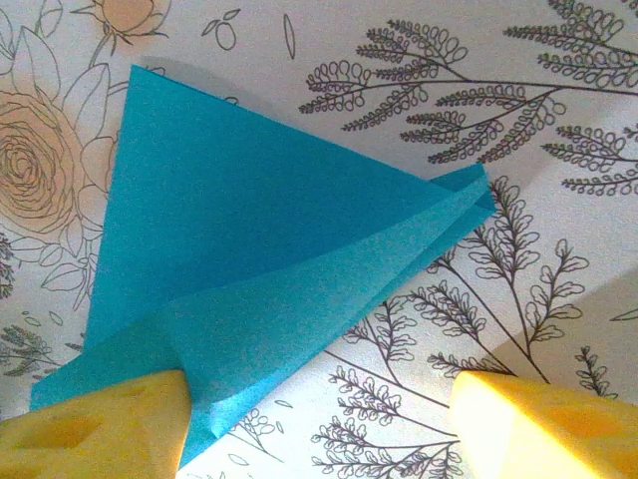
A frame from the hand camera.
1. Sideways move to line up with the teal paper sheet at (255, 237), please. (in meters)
Left: 0.016 metres.
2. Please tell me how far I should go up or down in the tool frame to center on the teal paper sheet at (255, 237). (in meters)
Up: 0.034 metres.
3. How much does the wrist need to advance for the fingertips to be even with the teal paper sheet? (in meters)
0.013 metres.
